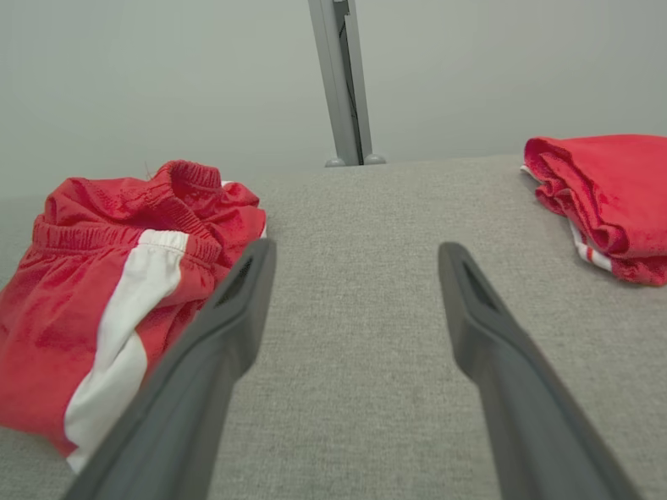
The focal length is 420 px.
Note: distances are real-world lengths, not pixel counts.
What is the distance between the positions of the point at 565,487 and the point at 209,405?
5.4cm

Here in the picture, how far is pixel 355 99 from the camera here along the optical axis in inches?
25.89

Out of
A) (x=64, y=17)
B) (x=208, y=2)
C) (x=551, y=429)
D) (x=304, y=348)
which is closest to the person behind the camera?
(x=551, y=429)

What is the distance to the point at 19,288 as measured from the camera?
23.1 cm

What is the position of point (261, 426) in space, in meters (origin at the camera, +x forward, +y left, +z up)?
(0.200, 0.034, -0.083)

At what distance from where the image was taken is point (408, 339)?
223 millimetres

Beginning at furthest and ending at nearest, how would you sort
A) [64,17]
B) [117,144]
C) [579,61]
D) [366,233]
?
[117,144] → [64,17] → [579,61] → [366,233]

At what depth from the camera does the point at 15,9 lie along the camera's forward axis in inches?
26.01

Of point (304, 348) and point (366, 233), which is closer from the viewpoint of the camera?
point (304, 348)

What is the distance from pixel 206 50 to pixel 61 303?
56.4 centimetres

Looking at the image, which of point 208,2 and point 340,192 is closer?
point 340,192

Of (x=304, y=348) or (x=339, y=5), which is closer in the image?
(x=304, y=348)

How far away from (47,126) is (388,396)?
86.3cm

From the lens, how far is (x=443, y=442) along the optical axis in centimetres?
17.9

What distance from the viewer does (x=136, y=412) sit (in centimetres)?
6.6

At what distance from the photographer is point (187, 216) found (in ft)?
0.856

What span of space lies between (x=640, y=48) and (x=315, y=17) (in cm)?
46.3

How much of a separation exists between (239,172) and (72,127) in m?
0.321

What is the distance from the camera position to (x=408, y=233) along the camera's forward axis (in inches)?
11.77

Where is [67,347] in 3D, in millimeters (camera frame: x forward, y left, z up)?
(191, 118, -43)

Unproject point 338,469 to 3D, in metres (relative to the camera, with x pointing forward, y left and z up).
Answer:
(0.179, -0.002, -0.093)

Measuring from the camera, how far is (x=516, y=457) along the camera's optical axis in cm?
6.1

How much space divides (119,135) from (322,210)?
1.946ft
